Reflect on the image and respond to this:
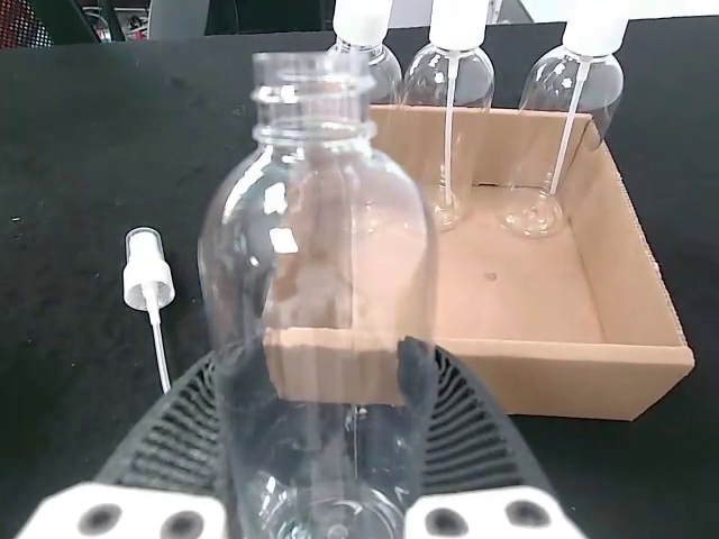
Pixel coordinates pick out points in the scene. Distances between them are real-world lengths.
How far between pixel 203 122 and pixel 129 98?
0.057 meters

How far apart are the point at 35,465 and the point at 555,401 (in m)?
0.208

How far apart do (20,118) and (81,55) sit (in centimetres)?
6.8

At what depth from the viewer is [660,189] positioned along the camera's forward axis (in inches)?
10.96

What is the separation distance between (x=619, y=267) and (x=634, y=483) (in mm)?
84

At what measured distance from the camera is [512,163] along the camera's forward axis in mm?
260

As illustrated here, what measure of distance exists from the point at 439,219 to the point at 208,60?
202mm

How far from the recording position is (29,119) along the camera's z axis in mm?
319

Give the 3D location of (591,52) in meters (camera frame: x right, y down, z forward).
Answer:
(0.094, -0.083, 0.202)

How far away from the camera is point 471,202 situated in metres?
0.273

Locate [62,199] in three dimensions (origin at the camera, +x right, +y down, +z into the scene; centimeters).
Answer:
(-15.9, -3.5, 28.0)

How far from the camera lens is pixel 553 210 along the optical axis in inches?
10.31

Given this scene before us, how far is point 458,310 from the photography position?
236 mm

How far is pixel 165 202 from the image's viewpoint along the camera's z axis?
0.277 meters

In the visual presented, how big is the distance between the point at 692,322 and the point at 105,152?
319 millimetres

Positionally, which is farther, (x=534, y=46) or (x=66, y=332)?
(x=534, y=46)

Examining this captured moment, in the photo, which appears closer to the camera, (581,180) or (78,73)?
(581,180)

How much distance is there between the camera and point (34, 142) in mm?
307

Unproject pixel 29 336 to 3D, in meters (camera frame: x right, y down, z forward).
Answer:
(-0.149, 0.033, 0.236)

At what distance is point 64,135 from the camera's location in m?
0.309

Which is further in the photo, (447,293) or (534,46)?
(534,46)
